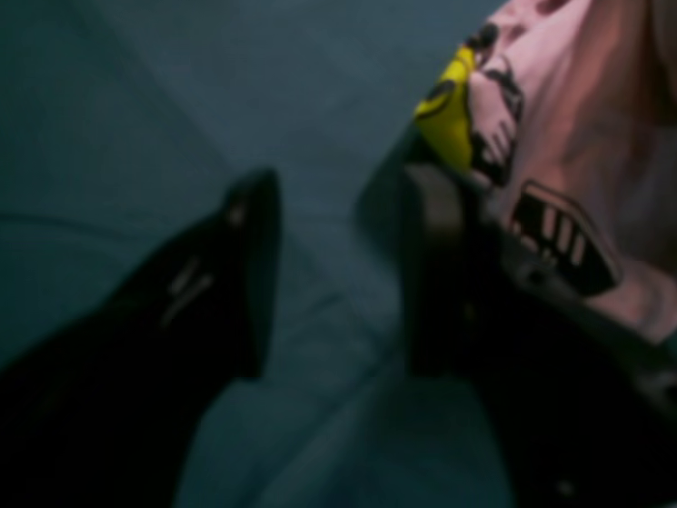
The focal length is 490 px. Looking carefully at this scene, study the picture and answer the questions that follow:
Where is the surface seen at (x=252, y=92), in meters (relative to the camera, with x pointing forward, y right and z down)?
(0.223, -0.039, -0.073)

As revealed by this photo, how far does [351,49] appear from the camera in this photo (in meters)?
0.24

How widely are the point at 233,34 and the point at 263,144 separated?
5.2cm

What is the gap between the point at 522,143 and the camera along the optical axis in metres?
0.23

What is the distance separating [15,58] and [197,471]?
0.584 feet

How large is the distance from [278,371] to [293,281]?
39 mm

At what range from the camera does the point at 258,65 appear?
0.738 ft

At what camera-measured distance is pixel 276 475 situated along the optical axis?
8.25 inches

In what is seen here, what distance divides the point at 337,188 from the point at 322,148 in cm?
2.0

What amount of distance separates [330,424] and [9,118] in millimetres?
179

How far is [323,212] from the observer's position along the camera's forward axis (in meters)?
0.23

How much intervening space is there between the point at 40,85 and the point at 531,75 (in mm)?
213

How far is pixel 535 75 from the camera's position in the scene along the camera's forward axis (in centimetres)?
23.1

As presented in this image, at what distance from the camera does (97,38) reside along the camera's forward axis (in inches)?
8.08

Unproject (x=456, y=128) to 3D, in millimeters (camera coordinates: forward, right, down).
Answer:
(218, 53, -56)

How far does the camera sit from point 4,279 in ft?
0.61

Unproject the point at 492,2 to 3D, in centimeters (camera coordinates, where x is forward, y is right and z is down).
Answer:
(26.8, 8.6, -14.0)

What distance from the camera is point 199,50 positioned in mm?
218
